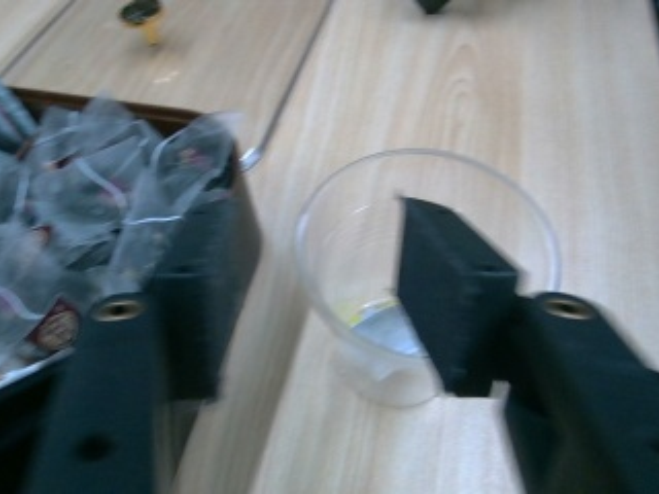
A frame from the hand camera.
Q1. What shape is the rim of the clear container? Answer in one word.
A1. Round

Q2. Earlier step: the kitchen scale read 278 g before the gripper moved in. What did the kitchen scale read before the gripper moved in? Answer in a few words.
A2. 278 g

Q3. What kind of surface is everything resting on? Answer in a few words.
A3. A light wood-grain tabletop

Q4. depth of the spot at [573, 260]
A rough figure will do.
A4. 9 in.

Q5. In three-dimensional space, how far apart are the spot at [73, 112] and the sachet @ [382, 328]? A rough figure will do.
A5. 7 in.

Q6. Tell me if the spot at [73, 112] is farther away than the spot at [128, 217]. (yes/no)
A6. Yes.

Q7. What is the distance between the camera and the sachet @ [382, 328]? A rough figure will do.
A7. 8 in.

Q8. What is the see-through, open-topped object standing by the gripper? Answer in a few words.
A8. A clear plastic cup

